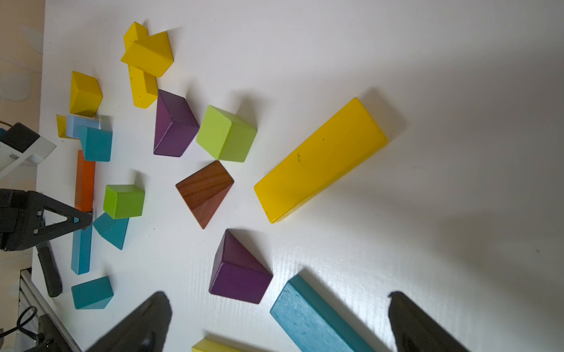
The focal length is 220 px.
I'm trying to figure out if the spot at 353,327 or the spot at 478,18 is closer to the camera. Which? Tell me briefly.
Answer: That would be the spot at 478,18.
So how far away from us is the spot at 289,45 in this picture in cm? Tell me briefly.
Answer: The depth is 16.8 cm.
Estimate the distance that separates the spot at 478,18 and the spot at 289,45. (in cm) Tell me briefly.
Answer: Somewhere around 10.8 cm.
